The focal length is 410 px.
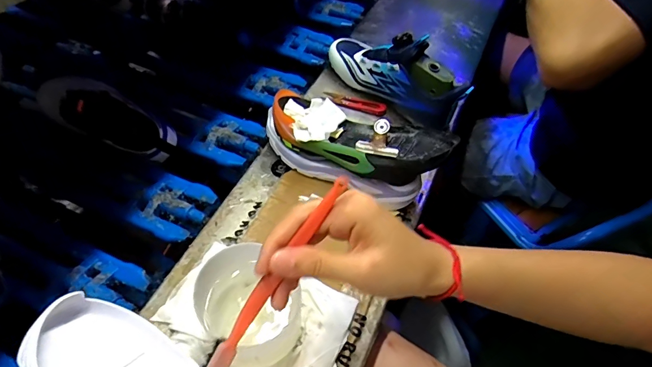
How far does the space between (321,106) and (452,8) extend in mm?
552

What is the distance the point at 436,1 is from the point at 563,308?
0.797 meters

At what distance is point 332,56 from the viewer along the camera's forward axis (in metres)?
0.674

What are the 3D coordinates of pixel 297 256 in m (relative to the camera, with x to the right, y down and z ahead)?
(-0.018, 0.046, 0.256)

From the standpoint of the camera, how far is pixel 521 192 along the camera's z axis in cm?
80.0

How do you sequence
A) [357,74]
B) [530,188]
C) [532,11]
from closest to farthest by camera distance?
[532,11]
[357,74]
[530,188]

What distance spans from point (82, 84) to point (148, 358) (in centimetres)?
51.7

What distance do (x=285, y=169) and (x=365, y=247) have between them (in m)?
0.317

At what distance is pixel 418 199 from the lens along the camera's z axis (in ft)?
1.822

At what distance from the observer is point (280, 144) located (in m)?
0.547

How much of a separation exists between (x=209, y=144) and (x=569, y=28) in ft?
1.590

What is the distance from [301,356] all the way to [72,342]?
8.24 inches

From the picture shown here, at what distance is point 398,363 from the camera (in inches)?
17.81

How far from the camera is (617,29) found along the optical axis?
391 millimetres

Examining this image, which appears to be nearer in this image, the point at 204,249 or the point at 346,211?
the point at 346,211

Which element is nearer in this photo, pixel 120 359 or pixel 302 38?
pixel 120 359

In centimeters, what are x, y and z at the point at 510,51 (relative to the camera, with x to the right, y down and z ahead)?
(48.0, -34.4, 106.0)

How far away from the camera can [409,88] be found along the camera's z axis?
0.590 metres

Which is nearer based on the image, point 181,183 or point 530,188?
point 181,183

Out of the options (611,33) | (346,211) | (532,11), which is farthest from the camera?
(532,11)

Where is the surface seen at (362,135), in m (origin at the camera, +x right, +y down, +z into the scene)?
(0.048, -0.063, 0.534)

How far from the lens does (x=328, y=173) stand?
0.530 metres

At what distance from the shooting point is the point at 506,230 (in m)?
0.806
